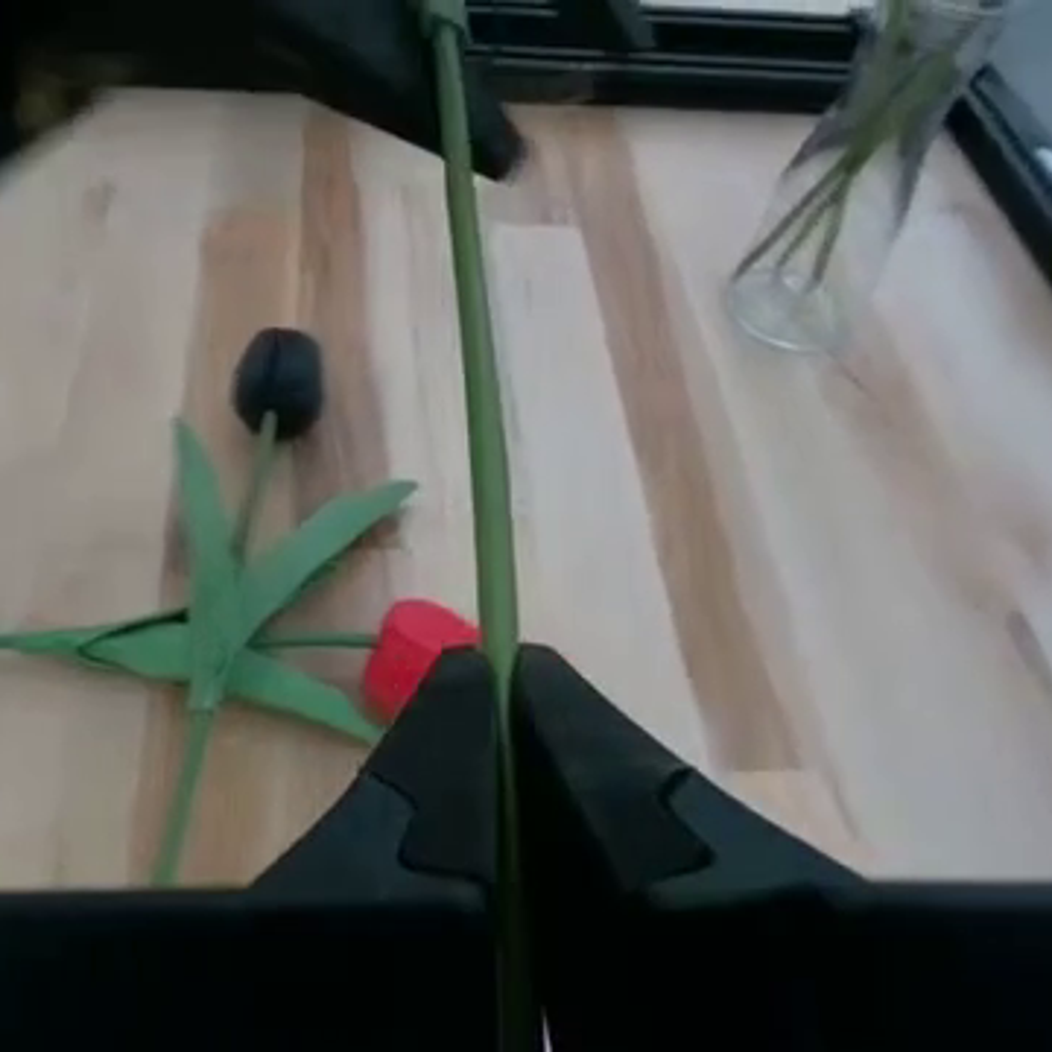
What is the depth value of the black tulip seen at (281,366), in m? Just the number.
0.345

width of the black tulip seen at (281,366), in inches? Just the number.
1.3

